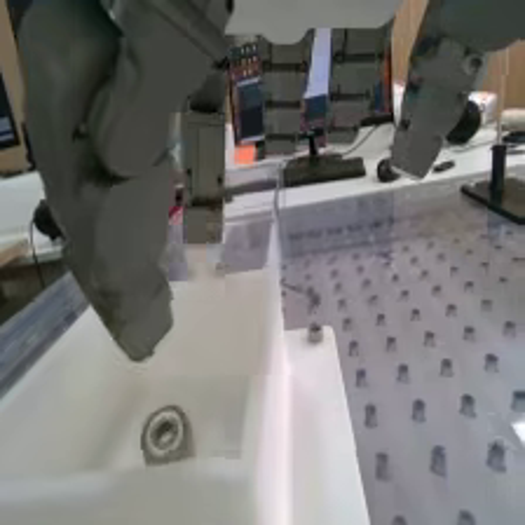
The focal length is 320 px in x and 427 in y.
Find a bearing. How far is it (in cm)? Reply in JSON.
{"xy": [167, 434], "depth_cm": 17.0}
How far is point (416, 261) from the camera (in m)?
0.297
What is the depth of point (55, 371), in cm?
15.1
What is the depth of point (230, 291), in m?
0.182
